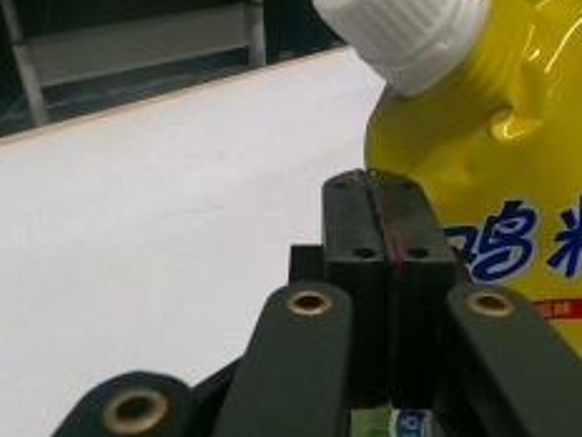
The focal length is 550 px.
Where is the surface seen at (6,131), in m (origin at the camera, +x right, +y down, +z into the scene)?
(-0.850, -0.260, 1.645)

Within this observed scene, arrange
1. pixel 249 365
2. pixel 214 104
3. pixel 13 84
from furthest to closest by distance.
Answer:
pixel 13 84, pixel 214 104, pixel 249 365

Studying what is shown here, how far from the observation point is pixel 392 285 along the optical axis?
0.080 meters

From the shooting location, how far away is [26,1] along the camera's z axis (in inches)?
57.41

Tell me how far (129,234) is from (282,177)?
112mm

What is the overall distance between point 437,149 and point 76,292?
0.247m

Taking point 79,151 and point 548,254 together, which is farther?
point 79,151

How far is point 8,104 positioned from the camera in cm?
161.0

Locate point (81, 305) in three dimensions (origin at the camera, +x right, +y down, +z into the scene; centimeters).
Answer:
(-11.0, 4.5, 29.5)

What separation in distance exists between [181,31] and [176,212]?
1502mm

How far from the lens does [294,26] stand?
182.6cm

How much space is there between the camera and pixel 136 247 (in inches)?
13.10

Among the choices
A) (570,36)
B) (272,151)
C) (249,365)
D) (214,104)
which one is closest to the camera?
(249,365)

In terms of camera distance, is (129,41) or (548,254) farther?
(129,41)

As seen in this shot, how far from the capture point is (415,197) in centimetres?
9.9

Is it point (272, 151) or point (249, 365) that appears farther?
point (272, 151)

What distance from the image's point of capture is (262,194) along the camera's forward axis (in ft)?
1.223

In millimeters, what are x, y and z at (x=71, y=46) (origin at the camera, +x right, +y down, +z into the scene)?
(-633, -498, 1570)

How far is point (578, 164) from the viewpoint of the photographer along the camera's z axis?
0.109 meters

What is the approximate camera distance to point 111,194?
1.242 ft

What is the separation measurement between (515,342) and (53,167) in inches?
16.06

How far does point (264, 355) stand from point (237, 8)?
185.5 cm

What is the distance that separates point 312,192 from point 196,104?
7.08 inches
